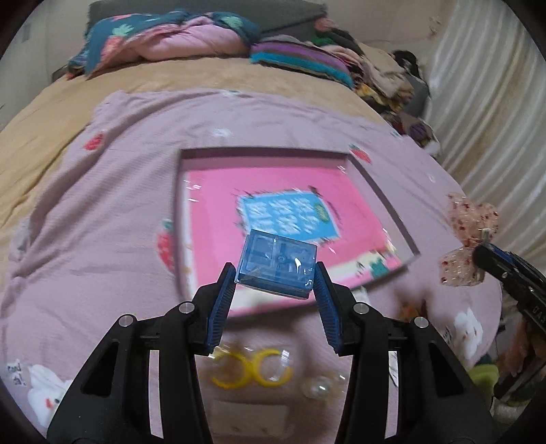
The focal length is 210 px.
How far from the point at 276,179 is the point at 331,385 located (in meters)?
0.285

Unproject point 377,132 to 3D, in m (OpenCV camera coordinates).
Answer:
(0.342, -0.277, 0.585)

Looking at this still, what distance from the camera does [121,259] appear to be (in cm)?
18.2

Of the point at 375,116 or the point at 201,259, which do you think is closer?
the point at 201,259

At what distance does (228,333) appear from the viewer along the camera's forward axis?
0.172 metres

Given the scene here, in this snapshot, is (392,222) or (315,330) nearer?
(315,330)

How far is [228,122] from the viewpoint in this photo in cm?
38.5

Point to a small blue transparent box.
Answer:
[277, 264]

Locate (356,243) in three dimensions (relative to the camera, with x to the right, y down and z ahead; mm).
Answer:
(117, 35, 276)

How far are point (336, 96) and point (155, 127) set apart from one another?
748 mm

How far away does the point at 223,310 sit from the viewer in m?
0.088

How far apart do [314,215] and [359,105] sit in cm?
78.1

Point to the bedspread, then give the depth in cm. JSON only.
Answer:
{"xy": [102, 211], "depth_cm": 20.2}

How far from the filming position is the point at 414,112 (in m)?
1.406

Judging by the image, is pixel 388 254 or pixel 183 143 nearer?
pixel 388 254

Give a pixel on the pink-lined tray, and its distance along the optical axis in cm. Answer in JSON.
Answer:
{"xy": [196, 154], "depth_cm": 27.8}

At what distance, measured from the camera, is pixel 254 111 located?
0.444 meters

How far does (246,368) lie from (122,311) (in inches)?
5.16

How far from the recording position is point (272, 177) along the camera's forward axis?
321 mm

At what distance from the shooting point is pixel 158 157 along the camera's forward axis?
277mm
